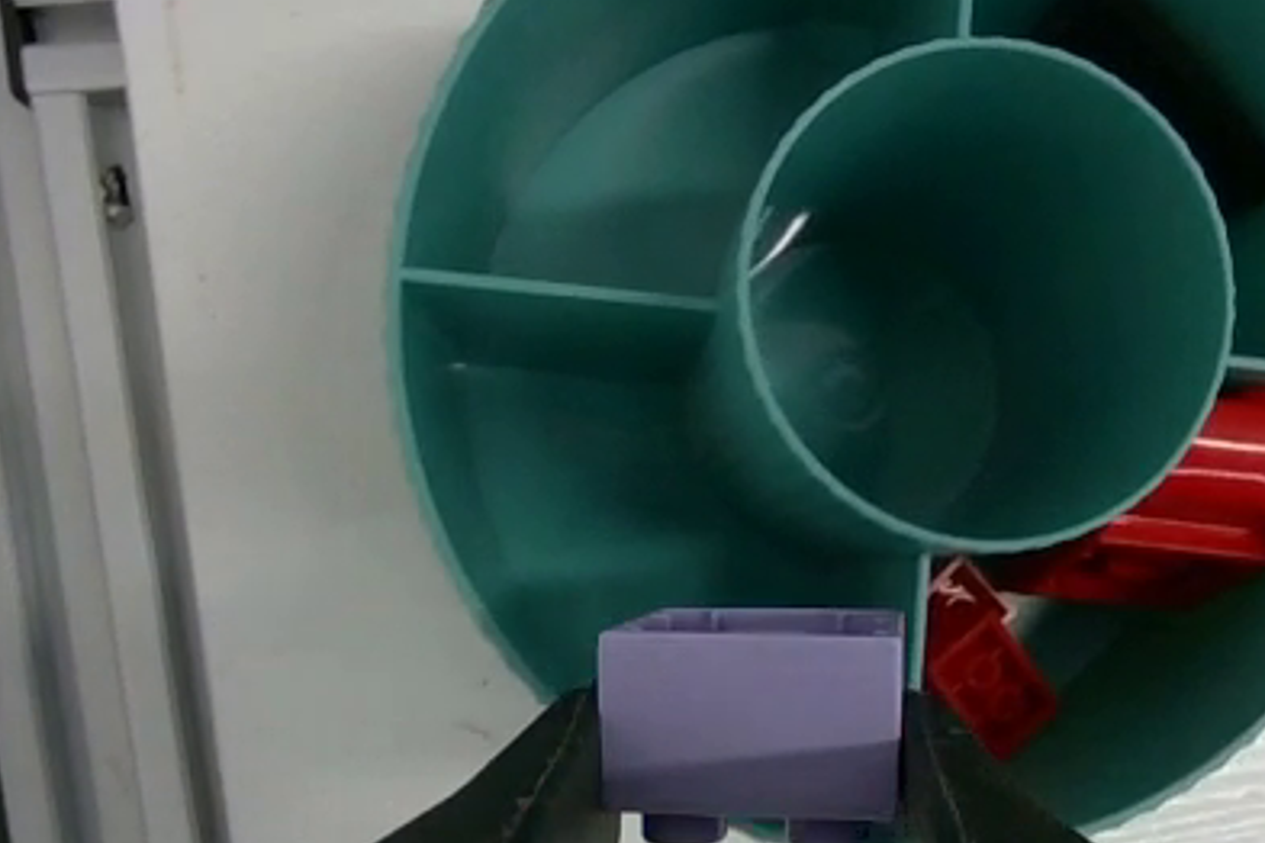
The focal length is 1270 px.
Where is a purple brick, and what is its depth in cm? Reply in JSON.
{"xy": [735, 712], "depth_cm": 13.4}
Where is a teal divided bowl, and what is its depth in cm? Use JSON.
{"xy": [809, 284], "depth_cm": 23.8}
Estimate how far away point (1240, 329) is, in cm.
21.9
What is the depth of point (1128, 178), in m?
0.165
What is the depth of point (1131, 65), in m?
0.209
